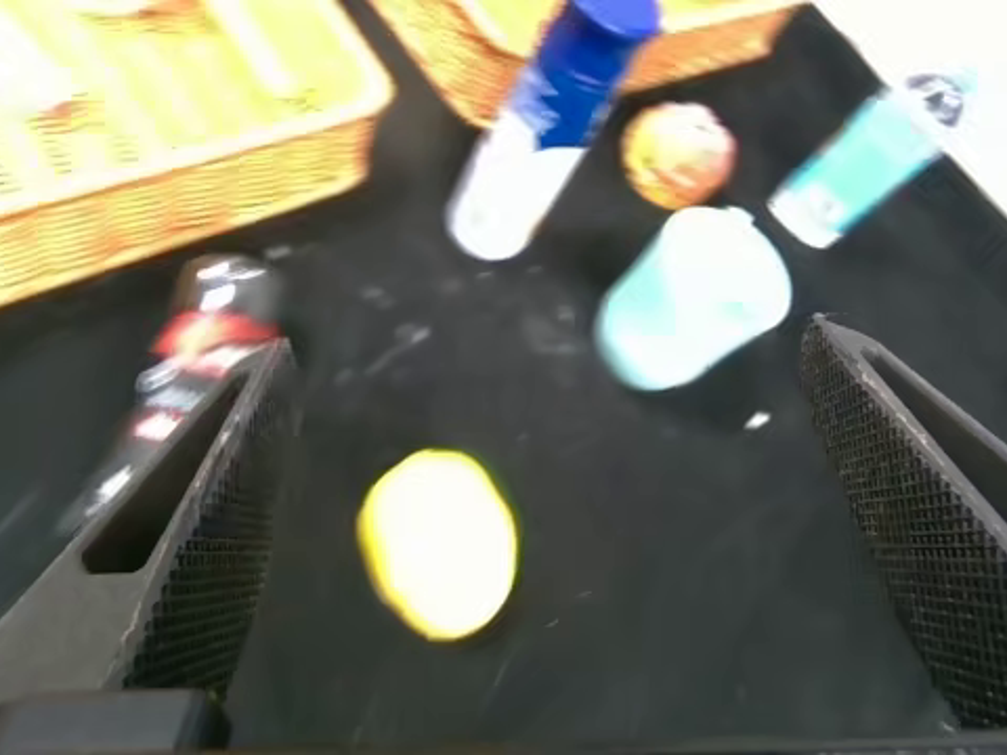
Q1. Suppose the light blue cup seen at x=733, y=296 moved straight down the image without any sideways drift. Would it end up in the right half of the frame?
1. yes 2. no
A1. 1

Q2. Which way does the light blue cup travel if it's shoved outward, away from the photo's middle, right or left?
1. left 2. right
A2. 2

Q3. Rotating the picture 90 degrees counterclockwise, which would sit farther left, the light blue cup or the yellow lemon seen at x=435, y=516?
1. the yellow lemon 2. the light blue cup
A3. 2

